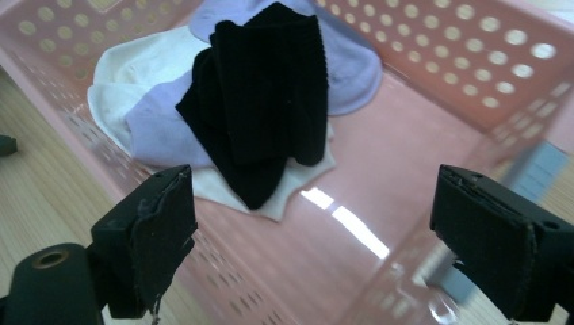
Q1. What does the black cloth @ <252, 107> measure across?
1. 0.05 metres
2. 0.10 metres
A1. 2.

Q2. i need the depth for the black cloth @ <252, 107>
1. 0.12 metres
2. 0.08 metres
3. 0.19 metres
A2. 3.

